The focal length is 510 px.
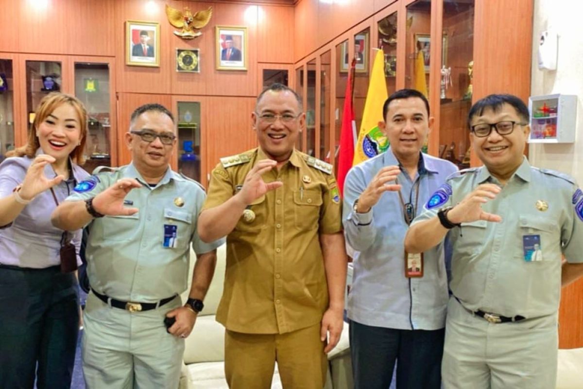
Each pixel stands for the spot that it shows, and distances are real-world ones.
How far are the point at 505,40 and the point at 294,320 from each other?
202 centimetres

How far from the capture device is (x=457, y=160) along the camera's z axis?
120 inches

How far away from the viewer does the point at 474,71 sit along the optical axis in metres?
2.82

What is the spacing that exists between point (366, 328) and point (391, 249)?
0.98 feet

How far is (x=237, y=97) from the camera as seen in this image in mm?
6508

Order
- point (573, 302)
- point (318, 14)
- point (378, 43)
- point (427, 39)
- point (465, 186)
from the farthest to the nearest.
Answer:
1. point (318, 14)
2. point (378, 43)
3. point (427, 39)
4. point (573, 302)
5. point (465, 186)

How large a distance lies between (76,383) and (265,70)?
182 inches

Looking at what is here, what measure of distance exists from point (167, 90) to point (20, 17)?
1806 millimetres

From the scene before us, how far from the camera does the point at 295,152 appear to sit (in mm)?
1811

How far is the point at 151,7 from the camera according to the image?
20.2 feet

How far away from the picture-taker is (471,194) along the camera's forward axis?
1.46m

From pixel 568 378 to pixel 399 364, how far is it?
34.0 inches

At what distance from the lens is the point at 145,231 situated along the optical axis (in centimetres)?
177

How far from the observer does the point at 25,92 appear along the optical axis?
5.91 meters

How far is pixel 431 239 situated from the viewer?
158cm

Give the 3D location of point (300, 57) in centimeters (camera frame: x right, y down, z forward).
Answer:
(11, -169, 629)

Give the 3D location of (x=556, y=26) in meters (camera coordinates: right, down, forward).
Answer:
(1.36, -0.87, 2.63)

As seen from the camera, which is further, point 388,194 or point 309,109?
point 309,109

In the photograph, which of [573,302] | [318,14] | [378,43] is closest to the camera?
[573,302]

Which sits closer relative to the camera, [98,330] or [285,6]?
[98,330]

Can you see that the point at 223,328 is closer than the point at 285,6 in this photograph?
Yes

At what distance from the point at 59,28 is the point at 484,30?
5.05 meters

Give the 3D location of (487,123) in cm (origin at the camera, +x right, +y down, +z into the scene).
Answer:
(61, -22, 159)
